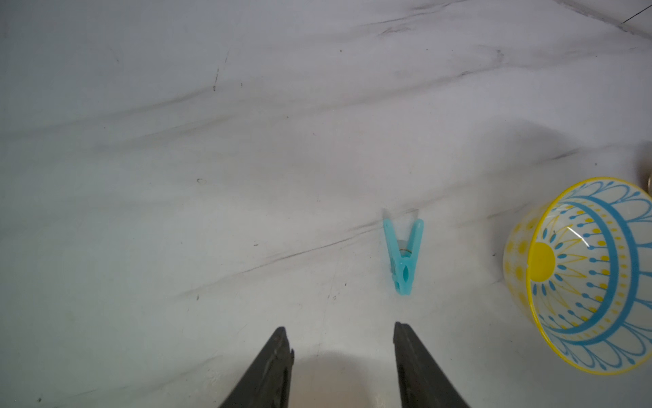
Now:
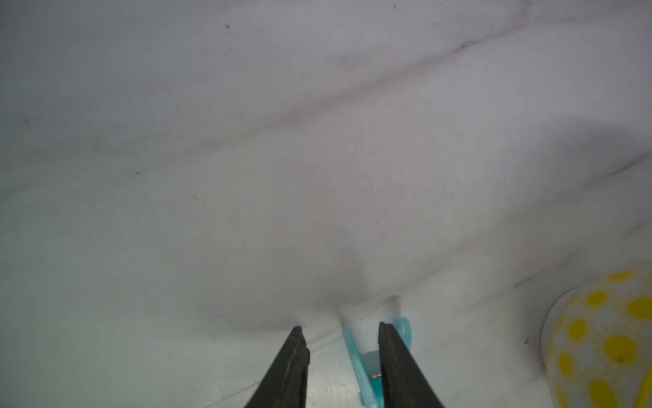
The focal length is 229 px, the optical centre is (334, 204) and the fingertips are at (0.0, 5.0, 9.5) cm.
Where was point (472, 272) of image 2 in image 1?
[462, 203]
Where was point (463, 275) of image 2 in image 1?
[455, 204]
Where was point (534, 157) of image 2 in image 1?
[502, 141]
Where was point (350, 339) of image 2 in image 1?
[388, 228]
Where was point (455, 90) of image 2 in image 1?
[457, 97]
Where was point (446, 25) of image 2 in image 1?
[453, 61]
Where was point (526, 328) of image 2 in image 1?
[494, 246]
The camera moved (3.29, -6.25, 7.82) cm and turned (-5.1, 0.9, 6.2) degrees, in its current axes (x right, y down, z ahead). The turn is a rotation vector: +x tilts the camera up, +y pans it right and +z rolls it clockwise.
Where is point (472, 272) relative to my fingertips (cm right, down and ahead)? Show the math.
In image 1: (462, 203)
Lens distortion: small
With the camera's turn undone = (462, 203) rotated by (5.1, -0.9, -6.2) degrees = (456, 169)
Disparity in y = 169 - 272 = -103 px
Pixels from centre = 169 - 204 = -35 px
Depth = (focal length × move down - pixels from centre × move ahead) / disparity = (229 × (-6.25) - (-35) × 7.82) / (-103) = (-1431.25 - (-273.7)) / (-103) = -1157.55 / (-103) = 11.2 cm
Right of the camera ≈ 6.7 cm
Down from the camera ≈ 3.2 cm
From the fingertips = (right, down, depth) - fingertips = (6.7, 3.2, 11.2) - (0.0, 5.0, 9.5) = (6.7, -1.8, 1.7) cm
Between the fingers? no
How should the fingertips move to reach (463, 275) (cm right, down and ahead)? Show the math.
In image 1: (455, 204)
Lens distortion: small
With the camera's turn undone = (455, 204) rotated by (5.1, -0.9, -6.2) degrees = (449, 171)
Disparity in y = 171 - 275 = -104 px
Pixels from centre = 171 - 204 = -33 px
Depth = (focal length × move down - pixels from centre × move ahead) / disparity = (229 × (-6.25) - (-33) × 7.82) / (-104) = (-1431.25 - (-258.06)) / (-104) = -1173.19 / (-104) = 11.3 cm
Right of the camera ≈ 6.4 cm
Down from the camera ≈ 3.3 cm
From the fingertips = (right, down, depth) - fingertips = (6.4, 3.3, 11.3) - (0.0, 5.0, 9.5) = (6.4, -1.7, 1.8) cm
Between the fingers? no
